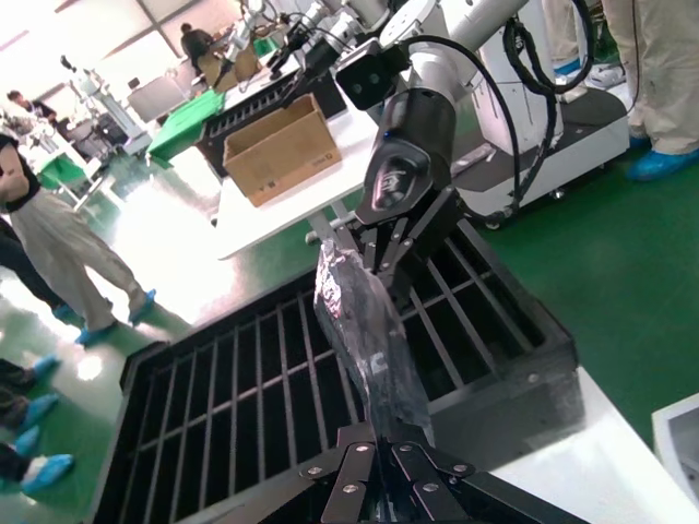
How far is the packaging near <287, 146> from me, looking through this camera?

1.21 meters

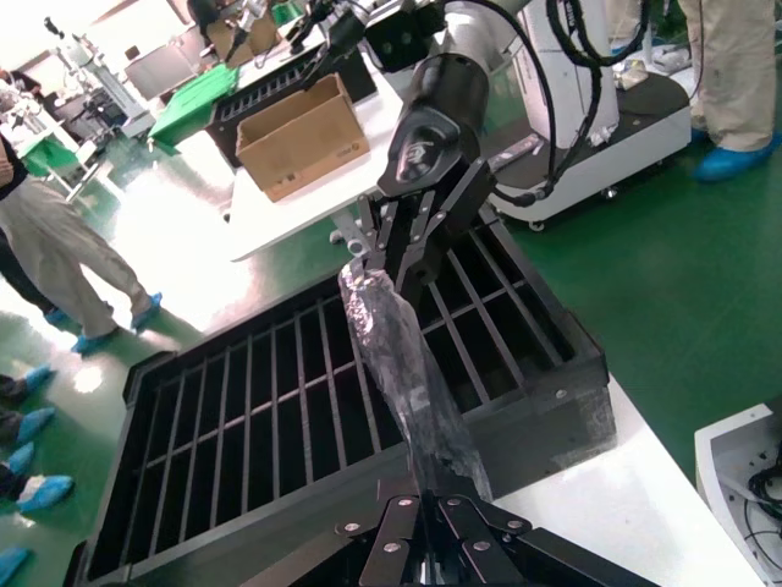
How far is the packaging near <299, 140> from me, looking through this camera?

1.20 meters

